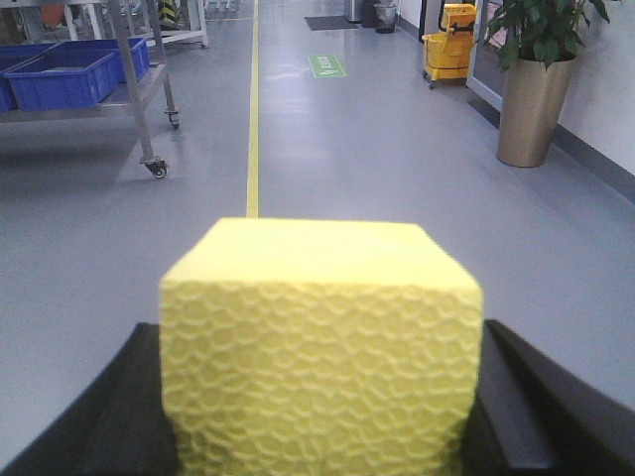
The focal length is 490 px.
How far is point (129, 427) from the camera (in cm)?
8.1
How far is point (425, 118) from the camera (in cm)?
308.3
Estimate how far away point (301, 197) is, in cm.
228.1
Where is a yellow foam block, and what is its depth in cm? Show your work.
Position in the image: (317, 338)
Opposite edges: (160, 347), (480, 347)
Apparent size = 480 - 160 = 320 px
Real size: about 5.5 cm
Depth = focal length * real size / apparent size = 490 * 5.5 / 320 = 8.4 cm
